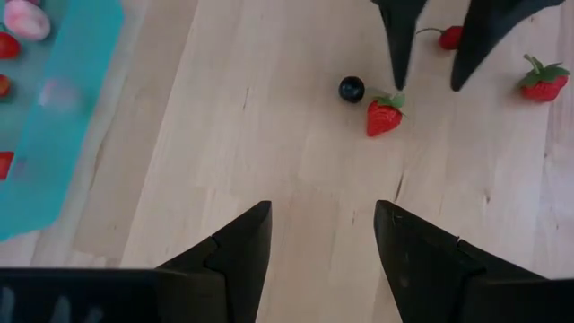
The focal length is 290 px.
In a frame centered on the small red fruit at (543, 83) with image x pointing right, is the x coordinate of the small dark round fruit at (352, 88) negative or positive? negative
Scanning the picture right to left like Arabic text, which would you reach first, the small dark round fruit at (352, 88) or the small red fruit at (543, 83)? the small red fruit
